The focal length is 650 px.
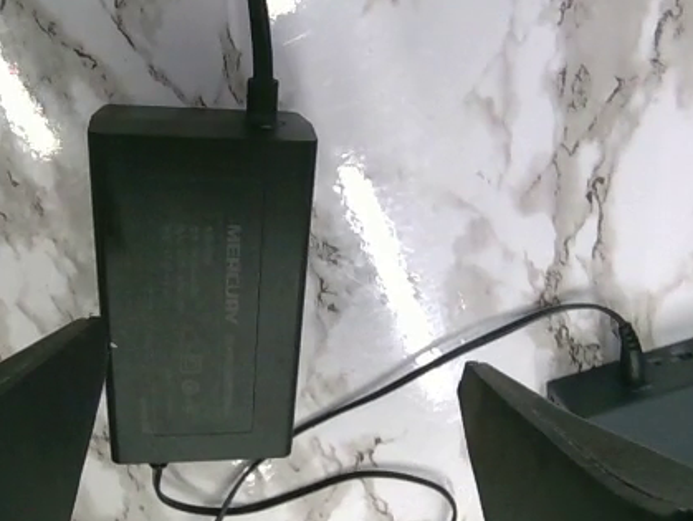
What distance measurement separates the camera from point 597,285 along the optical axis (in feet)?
0.82

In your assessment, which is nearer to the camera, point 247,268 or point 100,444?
point 247,268

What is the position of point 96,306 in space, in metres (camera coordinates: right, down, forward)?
(-0.084, 0.016, 0.212)

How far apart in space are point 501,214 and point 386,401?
0.08 meters

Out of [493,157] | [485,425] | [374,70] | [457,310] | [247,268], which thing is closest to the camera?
[485,425]

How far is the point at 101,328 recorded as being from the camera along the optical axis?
16.2cm

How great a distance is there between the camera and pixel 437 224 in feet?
0.74

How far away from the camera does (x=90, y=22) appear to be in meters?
0.18

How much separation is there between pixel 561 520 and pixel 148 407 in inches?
5.16

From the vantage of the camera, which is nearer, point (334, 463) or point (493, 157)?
point (493, 157)

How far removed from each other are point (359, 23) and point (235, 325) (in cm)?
9.5

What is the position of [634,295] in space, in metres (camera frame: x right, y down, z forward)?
(0.111, 0.014, 0.256)

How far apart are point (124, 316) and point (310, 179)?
6.3 cm

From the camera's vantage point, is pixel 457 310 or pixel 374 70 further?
pixel 457 310

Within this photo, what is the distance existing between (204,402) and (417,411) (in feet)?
0.32

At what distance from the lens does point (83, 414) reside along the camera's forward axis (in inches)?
5.35

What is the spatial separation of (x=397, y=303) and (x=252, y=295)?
7.0 centimetres

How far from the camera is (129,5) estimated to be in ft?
0.58

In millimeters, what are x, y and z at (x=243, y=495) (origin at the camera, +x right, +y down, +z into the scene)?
(-42, 96, 258)

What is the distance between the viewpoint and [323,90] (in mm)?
199

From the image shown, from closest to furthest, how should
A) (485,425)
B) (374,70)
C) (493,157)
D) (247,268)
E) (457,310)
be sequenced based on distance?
(485,425)
(247,268)
(374,70)
(493,157)
(457,310)

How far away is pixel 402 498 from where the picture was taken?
0.28m

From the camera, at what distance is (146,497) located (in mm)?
248
